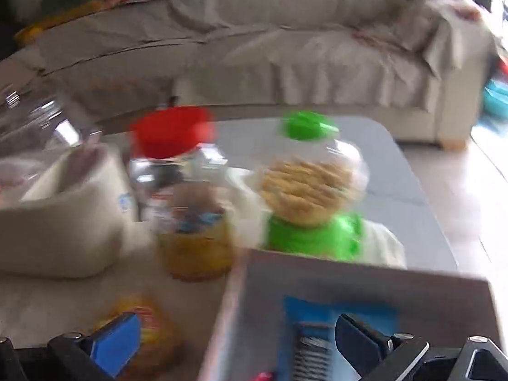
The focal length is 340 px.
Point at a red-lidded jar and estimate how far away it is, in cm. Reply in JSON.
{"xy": [177, 169], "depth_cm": 26.4}
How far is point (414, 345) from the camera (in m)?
0.08
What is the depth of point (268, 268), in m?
0.26
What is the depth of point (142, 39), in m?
1.66
